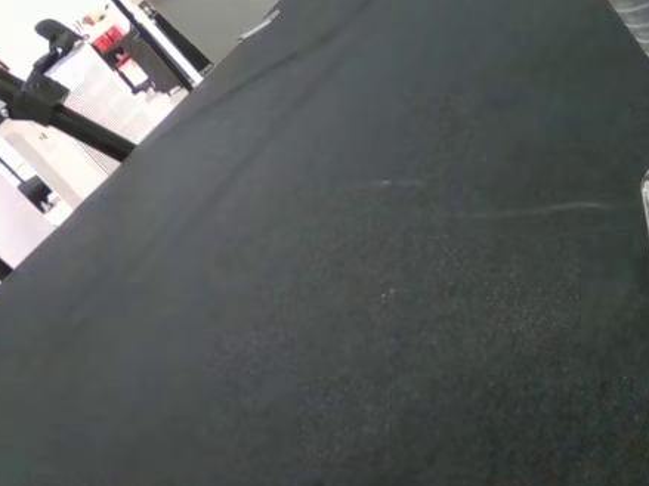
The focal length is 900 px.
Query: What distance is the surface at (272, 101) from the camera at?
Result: Around 19.9 in
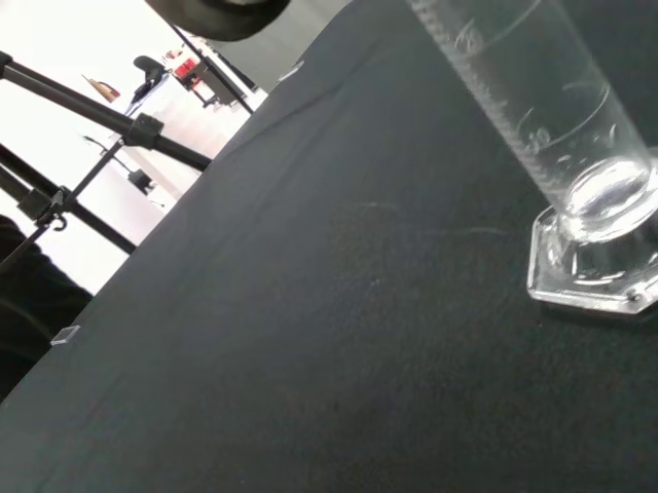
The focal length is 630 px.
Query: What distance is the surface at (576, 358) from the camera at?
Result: Around 6.4 in
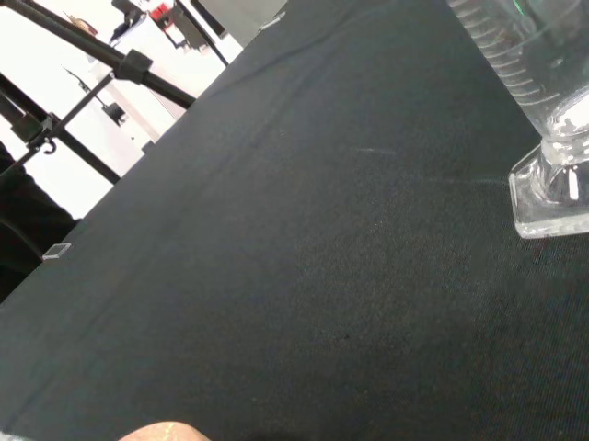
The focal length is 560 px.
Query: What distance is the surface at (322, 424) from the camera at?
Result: Around 7.1 in
